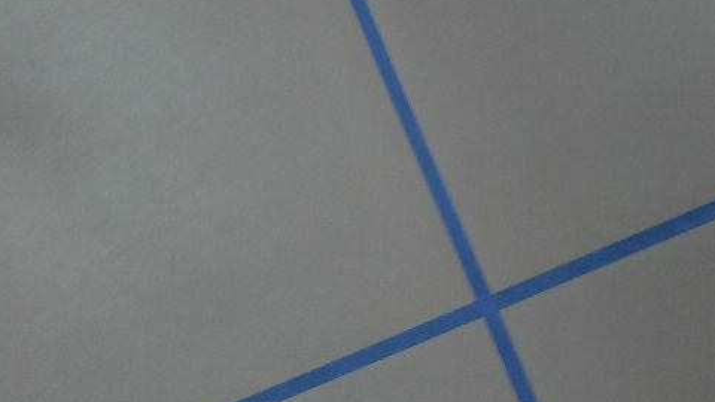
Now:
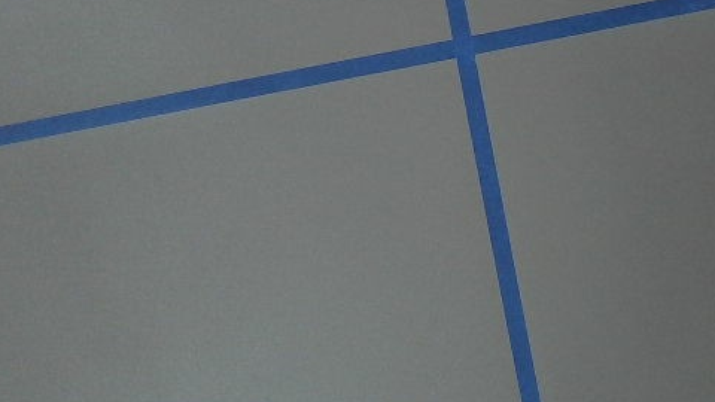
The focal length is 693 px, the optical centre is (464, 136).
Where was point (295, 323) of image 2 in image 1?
out of view
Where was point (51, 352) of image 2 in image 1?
out of view
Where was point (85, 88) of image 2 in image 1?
[218, 346]
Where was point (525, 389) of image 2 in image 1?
out of view
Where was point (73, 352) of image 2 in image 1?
out of view
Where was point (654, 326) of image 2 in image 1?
out of view
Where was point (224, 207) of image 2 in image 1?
out of view
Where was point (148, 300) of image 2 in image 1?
out of view
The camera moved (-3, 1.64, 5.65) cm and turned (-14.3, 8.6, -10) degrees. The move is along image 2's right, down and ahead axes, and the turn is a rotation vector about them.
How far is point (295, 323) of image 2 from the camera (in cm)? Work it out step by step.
Match in image 1: out of view, so can't triangulate
Depth by eye ~ 37.4 cm
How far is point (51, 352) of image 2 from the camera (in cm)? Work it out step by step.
Match in image 1: out of view, so can't triangulate
Depth by eye ~ 37.8 cm
